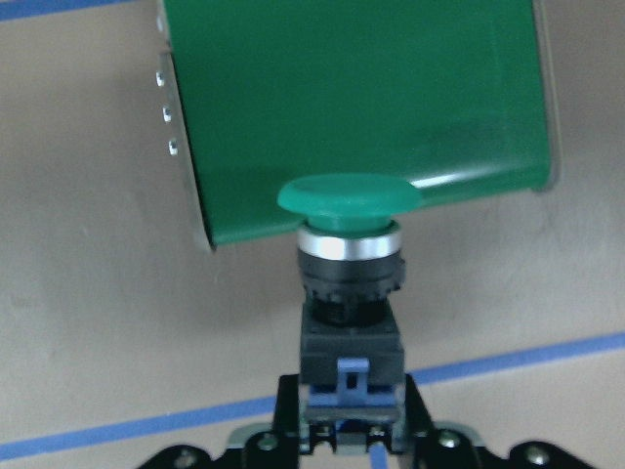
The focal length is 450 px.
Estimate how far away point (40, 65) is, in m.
0.246
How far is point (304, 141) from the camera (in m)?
0.187
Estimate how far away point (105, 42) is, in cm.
24.7
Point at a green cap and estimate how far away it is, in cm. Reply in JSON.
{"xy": [344, 204], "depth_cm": 12.9}
